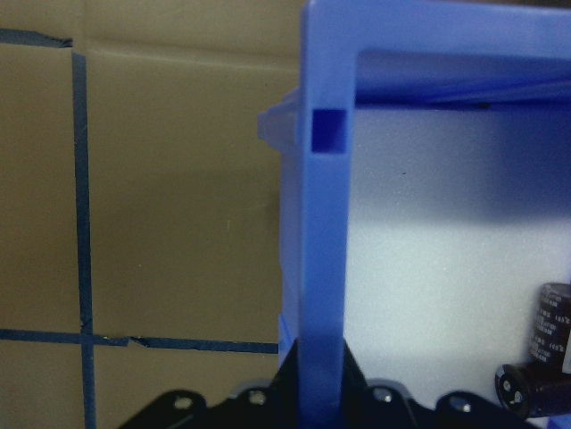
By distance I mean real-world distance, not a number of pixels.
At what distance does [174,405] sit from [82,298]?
10.94 inches

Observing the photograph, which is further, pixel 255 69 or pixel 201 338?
pixel 201 338

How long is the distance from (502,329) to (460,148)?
0.105m

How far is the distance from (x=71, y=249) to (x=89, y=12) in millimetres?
181

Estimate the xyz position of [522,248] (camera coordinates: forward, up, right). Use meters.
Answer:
(0.220, -0.019, 0.125)

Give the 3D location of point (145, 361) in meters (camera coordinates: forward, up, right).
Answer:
(0.360, -0.129, -0.125)

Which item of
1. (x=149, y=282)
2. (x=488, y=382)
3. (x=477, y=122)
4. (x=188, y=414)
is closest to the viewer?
(x=188, y=414)

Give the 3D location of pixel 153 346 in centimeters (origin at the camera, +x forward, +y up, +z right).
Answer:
(35.7, -11.5, -11.8)

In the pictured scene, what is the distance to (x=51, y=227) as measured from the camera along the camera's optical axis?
1.082 ft

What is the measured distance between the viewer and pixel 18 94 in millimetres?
307

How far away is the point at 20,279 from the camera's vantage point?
1.107ft

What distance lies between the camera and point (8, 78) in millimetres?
304

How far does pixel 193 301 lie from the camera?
351 millimetres

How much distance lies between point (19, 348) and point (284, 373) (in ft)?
1.077

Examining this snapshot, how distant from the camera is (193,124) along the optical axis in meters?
0.319

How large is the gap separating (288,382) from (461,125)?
0.490ft

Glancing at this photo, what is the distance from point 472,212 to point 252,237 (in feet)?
0.592

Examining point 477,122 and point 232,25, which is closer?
point 477,122

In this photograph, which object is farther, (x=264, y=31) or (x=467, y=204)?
(x=264, y=31)

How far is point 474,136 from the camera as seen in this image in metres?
0.204

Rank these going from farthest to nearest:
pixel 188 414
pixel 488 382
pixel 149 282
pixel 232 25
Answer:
pixel 149 282 → pixel 232 25 → pixel 488 382 → pixel 188 414

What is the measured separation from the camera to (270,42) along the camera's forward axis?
12.20 inches

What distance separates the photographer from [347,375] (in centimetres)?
12.7
